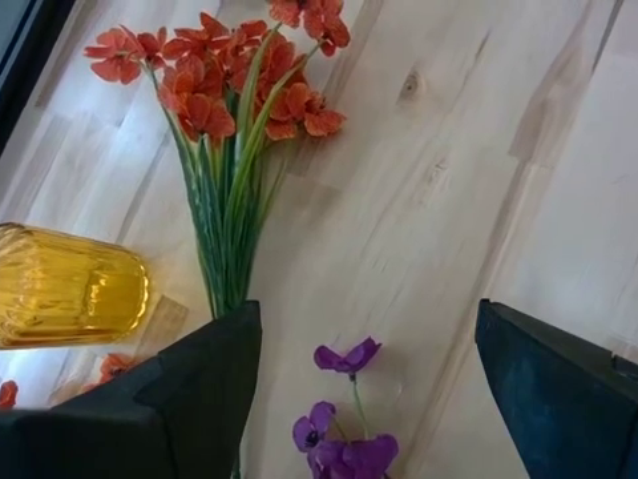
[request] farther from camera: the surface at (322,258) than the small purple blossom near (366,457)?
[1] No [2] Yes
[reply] 2
